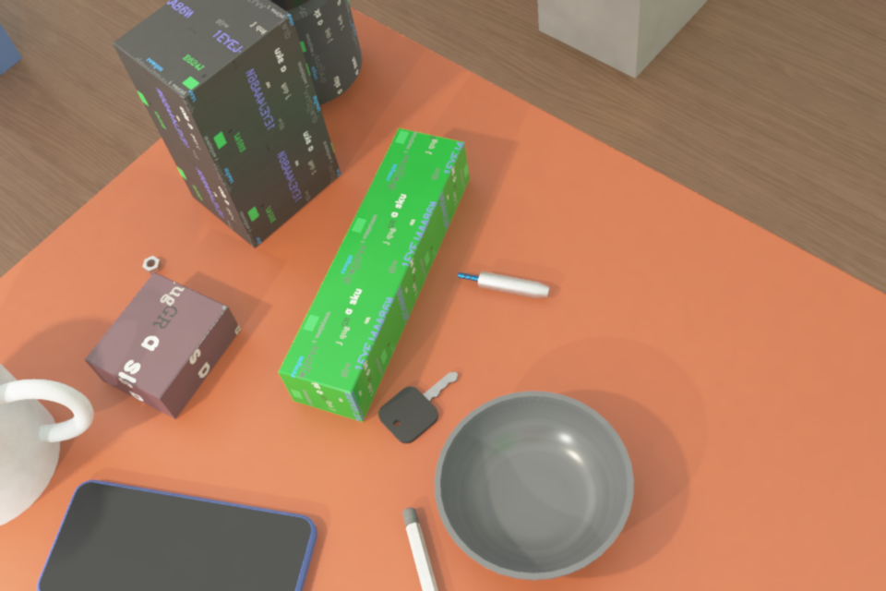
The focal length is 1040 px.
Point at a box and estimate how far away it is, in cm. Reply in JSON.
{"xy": [163, 344], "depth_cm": 59.5}
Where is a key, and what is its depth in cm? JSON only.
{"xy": [413, 410], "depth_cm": 58.4}
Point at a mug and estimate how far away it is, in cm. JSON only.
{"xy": [33, 438], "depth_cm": 56.9}
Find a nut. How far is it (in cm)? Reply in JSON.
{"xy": [149, 262], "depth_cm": 66.0}
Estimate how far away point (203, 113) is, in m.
0.56
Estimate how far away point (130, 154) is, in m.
1.85
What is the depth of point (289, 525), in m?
0.55
